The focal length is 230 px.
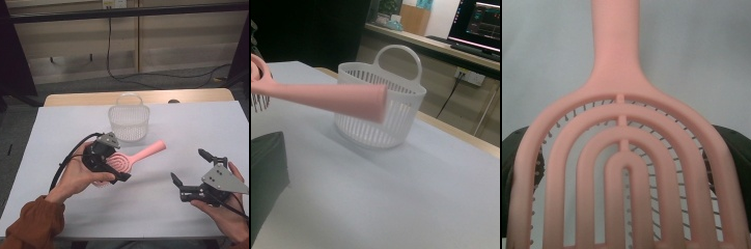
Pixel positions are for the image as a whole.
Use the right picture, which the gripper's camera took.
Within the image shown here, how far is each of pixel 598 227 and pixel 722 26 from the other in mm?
261

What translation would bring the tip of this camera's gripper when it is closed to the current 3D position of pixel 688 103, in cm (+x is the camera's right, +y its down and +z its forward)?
(6.2, -2.7, 11.5)

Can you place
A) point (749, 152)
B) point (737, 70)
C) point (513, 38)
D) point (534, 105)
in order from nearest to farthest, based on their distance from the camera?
point (749, 152)
point (534, 105)
point (513, 38)
point (737, 70)

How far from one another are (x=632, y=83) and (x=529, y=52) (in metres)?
0.17

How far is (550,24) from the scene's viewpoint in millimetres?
232

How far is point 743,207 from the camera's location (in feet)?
0.24

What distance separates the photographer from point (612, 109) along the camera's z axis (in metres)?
0.08

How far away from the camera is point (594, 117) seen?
7.6 cm

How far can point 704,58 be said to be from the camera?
0.26m

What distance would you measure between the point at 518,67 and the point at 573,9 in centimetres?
9.6

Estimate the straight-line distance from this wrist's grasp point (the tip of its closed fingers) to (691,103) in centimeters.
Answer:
13.6

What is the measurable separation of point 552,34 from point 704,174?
0.709 ft

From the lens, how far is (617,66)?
82 millimetres

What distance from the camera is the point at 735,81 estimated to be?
9.86 inches

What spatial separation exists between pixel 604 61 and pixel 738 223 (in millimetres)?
68

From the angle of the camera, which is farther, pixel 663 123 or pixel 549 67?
pixel 549 67

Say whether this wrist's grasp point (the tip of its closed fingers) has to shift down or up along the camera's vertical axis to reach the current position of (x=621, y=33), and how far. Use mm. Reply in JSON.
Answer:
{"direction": "up", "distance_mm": 41}

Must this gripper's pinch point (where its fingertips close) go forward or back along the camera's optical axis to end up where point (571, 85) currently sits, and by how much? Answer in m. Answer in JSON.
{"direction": "forward", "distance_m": 0.096}

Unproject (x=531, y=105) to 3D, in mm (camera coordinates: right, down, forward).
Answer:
(-85, -17, 193)

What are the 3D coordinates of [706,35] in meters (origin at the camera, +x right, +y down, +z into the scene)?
(0.091, -0.102, 0.269)

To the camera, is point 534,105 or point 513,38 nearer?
point 534,105

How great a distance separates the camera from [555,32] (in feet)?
0.75

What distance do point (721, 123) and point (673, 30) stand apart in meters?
0.12

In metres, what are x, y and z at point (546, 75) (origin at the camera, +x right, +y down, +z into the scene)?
(-0.077, -0.047, 0.208)

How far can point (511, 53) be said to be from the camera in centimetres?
20.9

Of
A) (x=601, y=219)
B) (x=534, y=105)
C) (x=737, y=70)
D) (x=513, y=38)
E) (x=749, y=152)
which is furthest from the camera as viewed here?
(x=737, y=70)

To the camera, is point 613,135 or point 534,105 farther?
point 534,105
